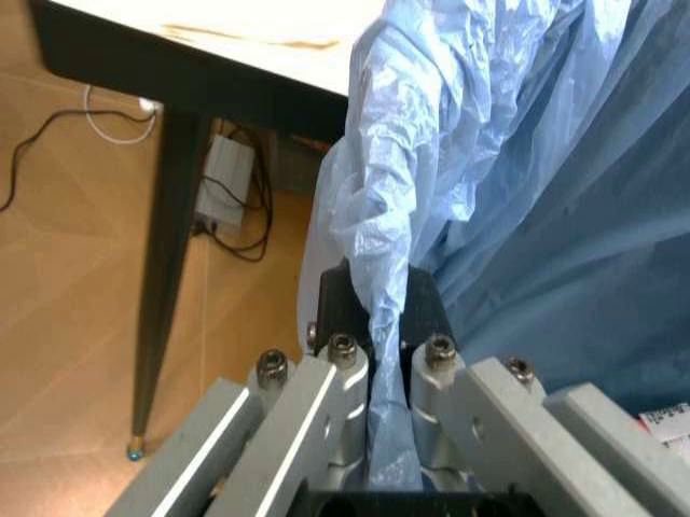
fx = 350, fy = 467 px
Looking at this photo, what's the depth of pixel x=184, y=158?
(a) 20.4 inches (b) 13.3 inches
(b)
Depth of pixel x=228, y=189 from the viewer?
(a) 23.2 inches (b) 41.7 inches
(b)
Who's farther from the camera here, pixel x=46, y=383 or pixel x=299, y=205?
(a) pixel x=299, y=205 (b) pixel x=46, y=383
(a)
Which is closer to the camera if you compare pixel x=66, y=451 and pixel x=182, y=399?
(a) pixel x=182, y=399 (b) pixel x=66, y=451
(b)
